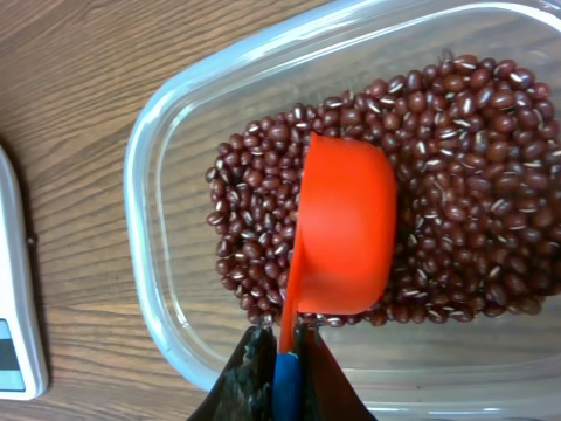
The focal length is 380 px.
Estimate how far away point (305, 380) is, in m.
0.073
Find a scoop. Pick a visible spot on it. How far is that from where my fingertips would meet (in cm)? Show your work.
Where the fingertips would meet: at (290, 347), depth ≈ 9.5 cm
Scoop: at (339, 268), depth ≈ 11.1 cm
Ahead = object depth − fingertip depth = 11.1 − 9.5 = 1.6 cm
Right of the fingertips ≈ 1.4 cm
Down from the fingertips ≈ -1.7 cm
Straight-line distance = √(ahead² + right² + down²) = √(1.6² + 1.4² + (-1.7)²) = 2.7 cm
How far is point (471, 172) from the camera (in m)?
0.131
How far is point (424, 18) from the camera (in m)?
0.167
